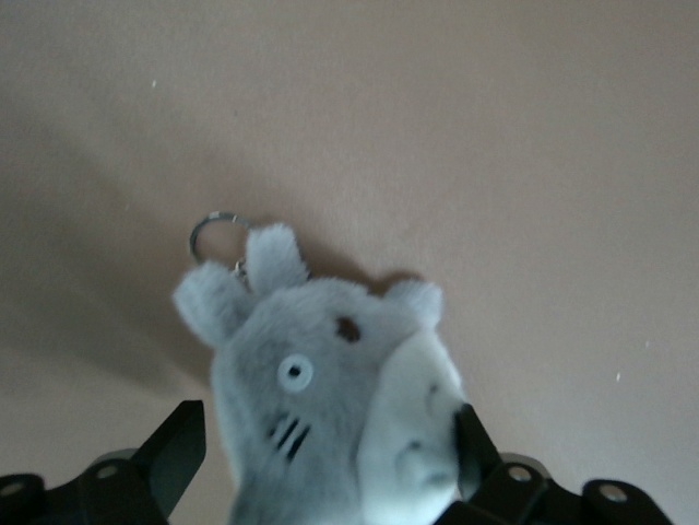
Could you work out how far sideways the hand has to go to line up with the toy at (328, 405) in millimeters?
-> right: 3 mm
